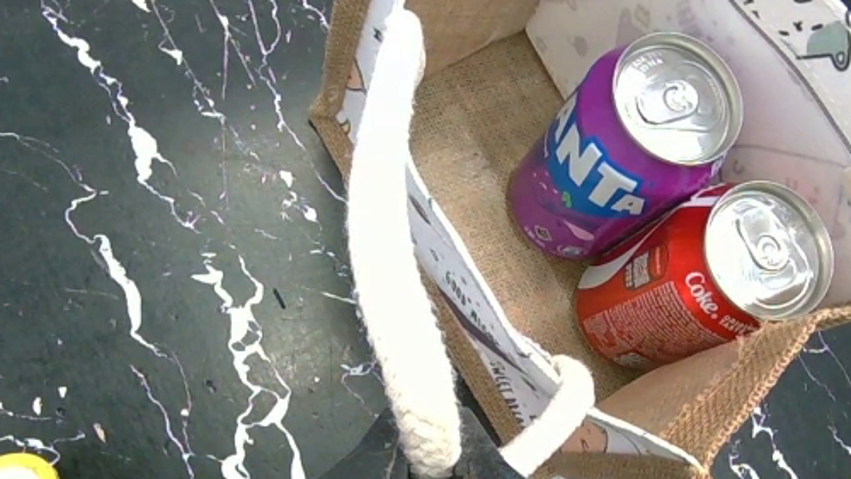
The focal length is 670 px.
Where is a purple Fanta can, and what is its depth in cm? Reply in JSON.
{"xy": [623, 144], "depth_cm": 24.4}
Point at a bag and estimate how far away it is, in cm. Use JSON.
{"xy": [470, 144], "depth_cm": 35.1}
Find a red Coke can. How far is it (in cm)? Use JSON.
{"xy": [700, 280], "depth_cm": 24.4}
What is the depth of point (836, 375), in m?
0.38
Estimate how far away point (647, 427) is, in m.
0.23
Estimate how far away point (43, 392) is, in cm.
29.3
